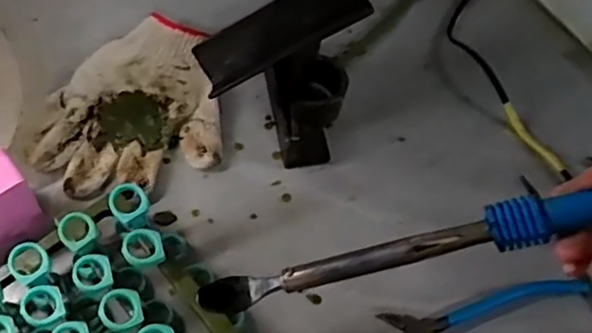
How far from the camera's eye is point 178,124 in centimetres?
53.9

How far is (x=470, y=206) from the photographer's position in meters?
0.545

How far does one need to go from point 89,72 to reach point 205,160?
143mm

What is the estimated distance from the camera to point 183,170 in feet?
1.732

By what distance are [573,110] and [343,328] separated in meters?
0.302

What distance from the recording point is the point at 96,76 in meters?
0.559

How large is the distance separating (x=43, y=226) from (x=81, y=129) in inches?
3.82

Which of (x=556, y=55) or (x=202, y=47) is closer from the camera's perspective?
(x=202, y=47)

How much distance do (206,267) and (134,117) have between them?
15.2 centimetres

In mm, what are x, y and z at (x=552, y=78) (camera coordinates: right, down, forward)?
(229, -80, 647)

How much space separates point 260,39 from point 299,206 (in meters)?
0.137

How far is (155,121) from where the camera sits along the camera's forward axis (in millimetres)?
539

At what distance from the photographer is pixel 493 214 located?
0.363m

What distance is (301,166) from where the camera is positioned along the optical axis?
546mm

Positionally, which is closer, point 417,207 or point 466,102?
point 417,207

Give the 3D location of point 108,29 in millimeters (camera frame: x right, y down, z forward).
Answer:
(-189, -138, 624)

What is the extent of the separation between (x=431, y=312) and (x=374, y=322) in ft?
0.133

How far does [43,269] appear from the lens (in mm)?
415

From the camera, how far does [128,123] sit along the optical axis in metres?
0.536

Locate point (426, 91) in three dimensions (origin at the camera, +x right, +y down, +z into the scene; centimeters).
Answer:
(11.2, -6.7, 61.1)
